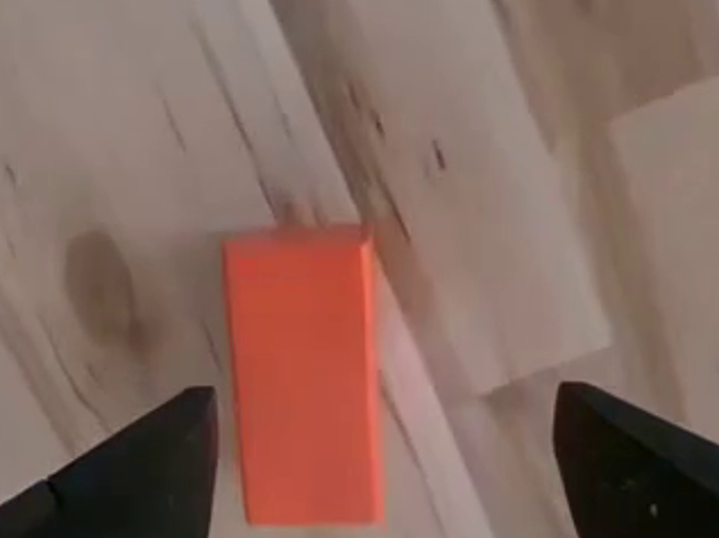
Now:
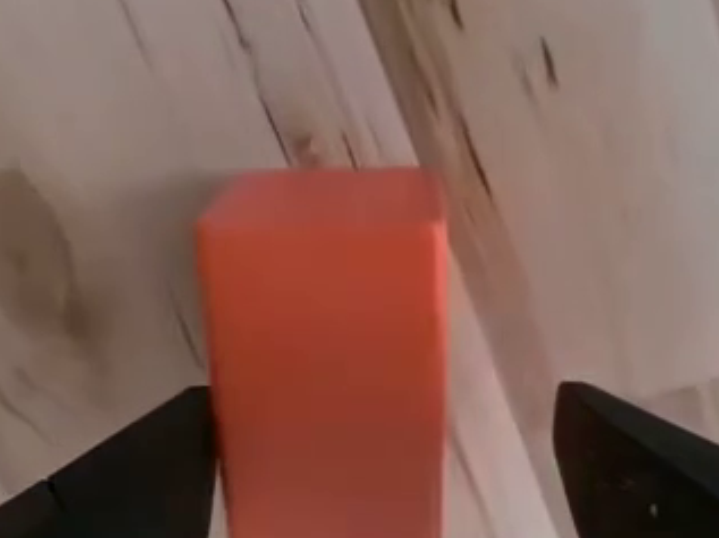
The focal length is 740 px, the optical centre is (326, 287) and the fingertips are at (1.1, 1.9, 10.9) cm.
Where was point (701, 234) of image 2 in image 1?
[546, 263]
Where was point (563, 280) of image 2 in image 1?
[460, 295]
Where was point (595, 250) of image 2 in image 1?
[479, 275]
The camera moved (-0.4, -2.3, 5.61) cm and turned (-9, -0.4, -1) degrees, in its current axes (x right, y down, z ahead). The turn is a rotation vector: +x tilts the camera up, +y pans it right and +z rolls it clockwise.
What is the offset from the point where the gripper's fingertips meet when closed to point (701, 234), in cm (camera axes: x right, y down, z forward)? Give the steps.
Same point in image 1: (546, 263)
Lens distortion: small
With the camera's turn undone = (546, 263) rotated by (9, 0.4, 1) degrees = (557, 149)
Shift in x = 557 - 701 = -144 px
Pixels from centre = 557 - 326 = 231 px
Depth = (focal length * move right - pixels from centre * move ahead) / shift = (740 * (-0.4) - 231 * 5.61) / (-144) = (-296 - 1295.91) / (-144) = -1591.91 / (-144) = 11.1 cm
Right of the camera = (x - centre x) * depth / focal length = (701 - 326) * 11.1 / 740 = 5.6 cm
Down from the camera = (y - centre y) * depth / focal length = (234 - 287) * 11.1 / 740 = -0.8 cm
From the fingertips = (right, down, depth) - fingertips = (5.6, -0.8, 11.1) - (1.1, 1.9, 10.9) = (4.5, -2.7, 0.2) cm
Between the fingers? no
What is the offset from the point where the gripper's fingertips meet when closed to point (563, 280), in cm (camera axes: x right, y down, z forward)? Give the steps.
Same point in image 1: (460, 295)
Lens distortion: small
With the camera's turn undone = (460, 295) rotated by (9, 0.4, 1) degrees = (468, 180)
Shift in y = 180 - 280 = -100 px
Pixels from centre = 180 - 287 = -107 px
Depth = (focal length * move down - pixels from centre * move ahead) / shift = (740 * (-2.3) - (-107) * 5.61) / (-100) = (-1702 - (-600.27)) / (-100) = -1101.73 / (-100) = 11.0 cm
Right of the camera = (x - centre x) * depth / focal length = (563 - 326) * 11.0 / 740 = 3.5 cm
Down from the camera = (y - centre y) * depth / focal length = (280 - 287) * 11.0 / 740 = -0.1 cm
From the fingertips = (right, down, depth) - fingertips = (3.5, -0.1, 11.0) - (1.1, 1.9, 10.9) = (2.4, -2.0, 0.1) cm
Between the fingers? no
